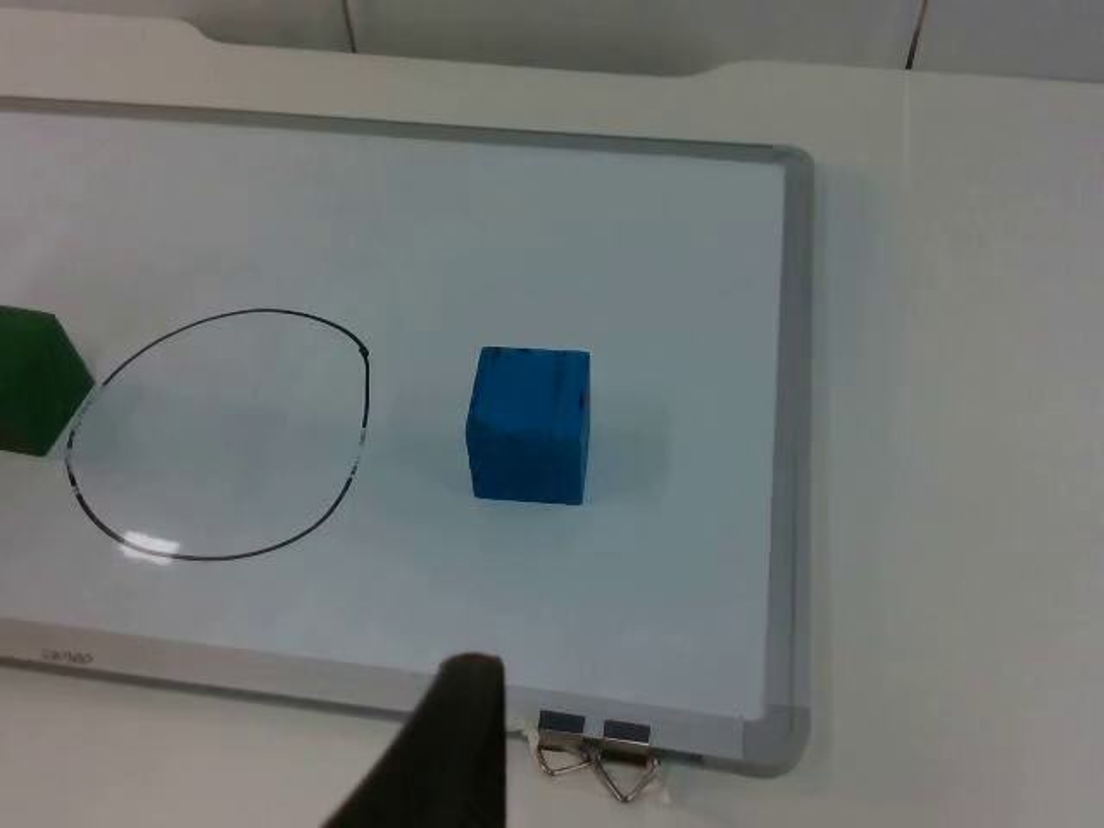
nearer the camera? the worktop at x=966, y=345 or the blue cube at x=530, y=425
blue cube
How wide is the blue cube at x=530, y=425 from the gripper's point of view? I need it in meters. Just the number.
0.050
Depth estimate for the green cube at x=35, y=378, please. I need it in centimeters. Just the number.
48.3
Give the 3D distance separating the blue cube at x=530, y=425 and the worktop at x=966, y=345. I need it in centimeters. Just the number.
24.2
